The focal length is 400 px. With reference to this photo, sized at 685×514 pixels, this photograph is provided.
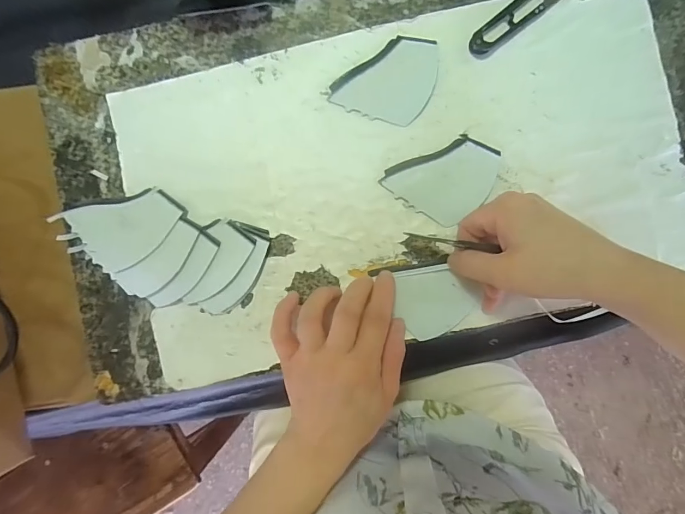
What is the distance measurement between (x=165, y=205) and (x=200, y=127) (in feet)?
0.232

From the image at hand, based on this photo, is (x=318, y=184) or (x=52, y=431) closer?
(x=318, y=184)

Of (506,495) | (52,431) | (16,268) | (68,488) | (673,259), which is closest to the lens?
(506,495)

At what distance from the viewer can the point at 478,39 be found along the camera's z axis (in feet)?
1.024

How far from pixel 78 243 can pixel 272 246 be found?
16.1 cm

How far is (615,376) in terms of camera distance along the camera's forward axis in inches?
40.82

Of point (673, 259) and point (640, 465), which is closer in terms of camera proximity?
point (673, 259)

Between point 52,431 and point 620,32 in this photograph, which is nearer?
point 620,32

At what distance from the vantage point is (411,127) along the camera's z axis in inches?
12.66

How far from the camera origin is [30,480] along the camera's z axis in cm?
60.6

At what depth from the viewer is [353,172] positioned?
12.75 inches

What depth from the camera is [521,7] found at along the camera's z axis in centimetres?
31.4

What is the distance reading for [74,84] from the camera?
33.8cm

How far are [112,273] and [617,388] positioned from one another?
120.7 centimetres

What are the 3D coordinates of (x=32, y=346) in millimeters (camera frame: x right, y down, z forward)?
(-274, 78, 367)

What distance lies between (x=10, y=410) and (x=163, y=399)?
148 millimetres

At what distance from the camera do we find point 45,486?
0.606 m

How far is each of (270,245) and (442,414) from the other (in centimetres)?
25.3

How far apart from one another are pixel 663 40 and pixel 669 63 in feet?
0.067

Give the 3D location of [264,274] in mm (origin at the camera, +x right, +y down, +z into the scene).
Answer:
(-63, 13, 330)

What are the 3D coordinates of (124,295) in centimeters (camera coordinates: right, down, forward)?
(-17.7, 3.0, 33.4)

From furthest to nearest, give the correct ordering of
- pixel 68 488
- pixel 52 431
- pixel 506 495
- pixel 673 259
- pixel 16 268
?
pixel 68 488 → pixel 52 431 → pixel 16 268 → pixel 673 259 → pixel 506 495

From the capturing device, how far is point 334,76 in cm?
32.6
